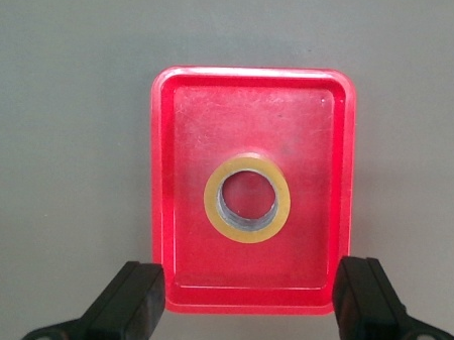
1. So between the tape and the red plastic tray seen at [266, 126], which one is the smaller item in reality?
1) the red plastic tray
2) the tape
2
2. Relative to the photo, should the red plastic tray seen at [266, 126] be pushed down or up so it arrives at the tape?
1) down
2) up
1
